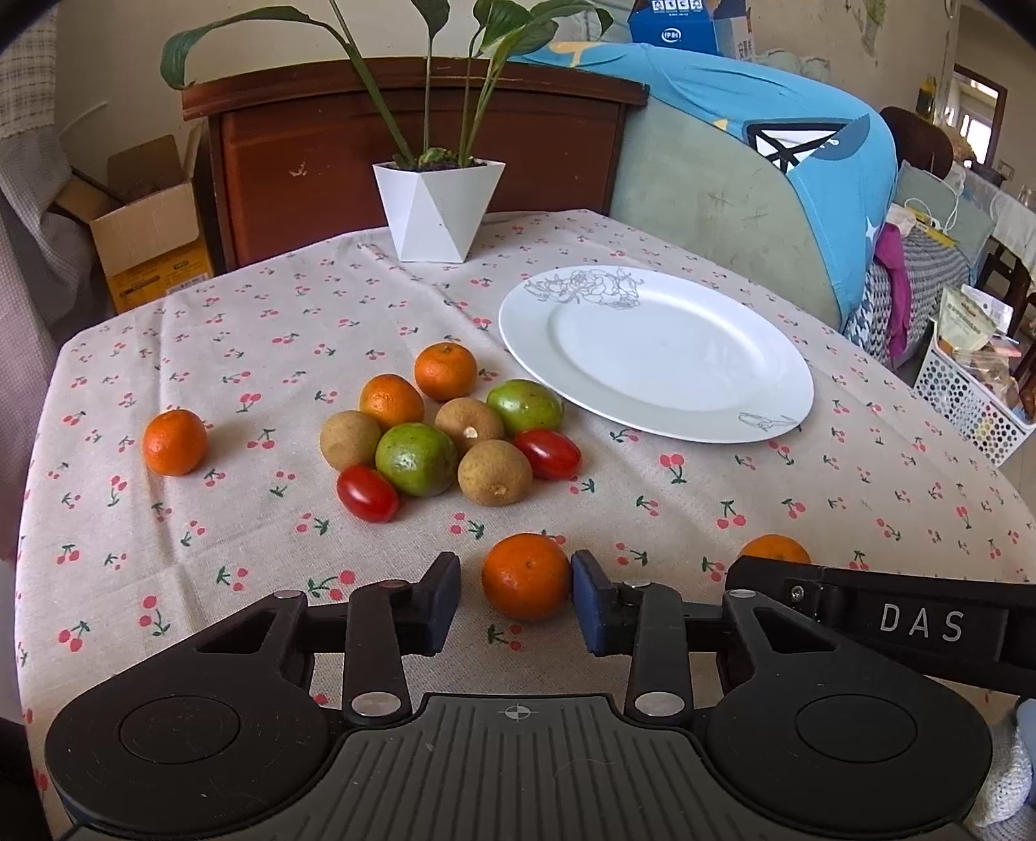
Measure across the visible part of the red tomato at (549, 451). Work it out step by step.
True span ≈ 2.5 cm
Edge pixels: (535, 429), (567, 479)
Span in pixels = √((567 − 535)² + (479 − 429)²) = 59 px
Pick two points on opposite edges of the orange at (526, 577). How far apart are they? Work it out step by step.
True span ≈ 2.8 cm
Edge pixels: (526, 534), (526, 620)
Span in pixels = 620 − 534 = 86 px
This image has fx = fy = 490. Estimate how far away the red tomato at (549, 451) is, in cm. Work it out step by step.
Distance = focal length × true span ÷ span in pixels = 490 × 2.5 ÷ 59 = 20.8 cm
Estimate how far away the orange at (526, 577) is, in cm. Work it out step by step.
Distance = focal length × true span ÷ span in pixels = 490 × 2.8 ÷ 86 = 16.0 cm
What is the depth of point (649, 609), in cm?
9.0
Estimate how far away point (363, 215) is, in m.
0.397
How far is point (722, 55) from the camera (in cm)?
46.8
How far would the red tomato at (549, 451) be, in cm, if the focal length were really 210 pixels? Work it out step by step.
Distance = focal length × true span ÷ span in pixels = 210 × 2.5 ÷ 59 = 8.9 cm
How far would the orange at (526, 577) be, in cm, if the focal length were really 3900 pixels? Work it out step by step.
Distance = focal length × true span ÷ span in pixels = 3900 × 2.8 ÷ 86 = 127.0 cm
